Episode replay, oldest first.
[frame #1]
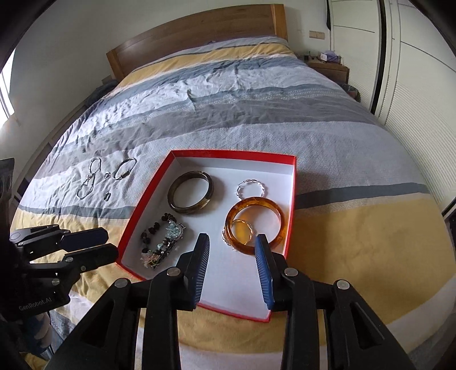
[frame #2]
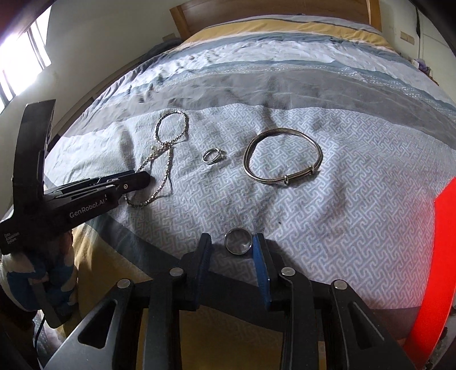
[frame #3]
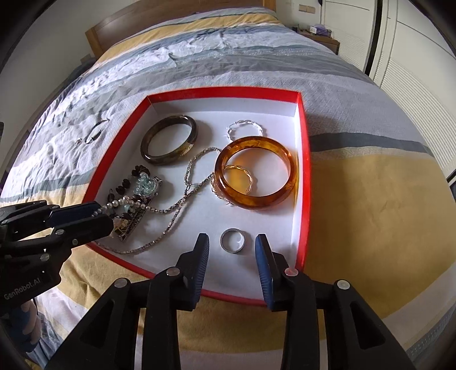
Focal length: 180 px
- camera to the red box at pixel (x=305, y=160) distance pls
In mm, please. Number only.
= 128
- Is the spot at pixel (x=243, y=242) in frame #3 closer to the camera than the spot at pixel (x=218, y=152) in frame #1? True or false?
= True.
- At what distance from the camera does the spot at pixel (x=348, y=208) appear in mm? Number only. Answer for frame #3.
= 130
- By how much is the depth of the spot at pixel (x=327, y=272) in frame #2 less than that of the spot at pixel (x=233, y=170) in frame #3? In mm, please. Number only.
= 82
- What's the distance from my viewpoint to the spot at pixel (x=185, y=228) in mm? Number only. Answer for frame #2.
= 127
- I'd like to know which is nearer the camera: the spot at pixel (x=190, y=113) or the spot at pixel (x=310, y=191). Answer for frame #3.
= spot at pixel (x=310, y=191)
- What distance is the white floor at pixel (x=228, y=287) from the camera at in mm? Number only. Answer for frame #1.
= 181
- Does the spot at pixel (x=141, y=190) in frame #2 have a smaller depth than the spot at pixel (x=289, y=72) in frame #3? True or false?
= True.
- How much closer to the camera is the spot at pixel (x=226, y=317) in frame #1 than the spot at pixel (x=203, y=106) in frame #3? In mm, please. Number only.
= 49
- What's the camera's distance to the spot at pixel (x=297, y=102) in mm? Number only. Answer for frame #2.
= 177
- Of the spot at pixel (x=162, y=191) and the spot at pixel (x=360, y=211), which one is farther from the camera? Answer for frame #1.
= spot at pixel (x=162, y=191)
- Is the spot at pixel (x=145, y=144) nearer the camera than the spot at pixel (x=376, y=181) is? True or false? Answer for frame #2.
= False.
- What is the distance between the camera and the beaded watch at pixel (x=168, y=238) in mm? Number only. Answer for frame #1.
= 220
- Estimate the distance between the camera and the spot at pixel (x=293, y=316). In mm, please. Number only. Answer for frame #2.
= 51
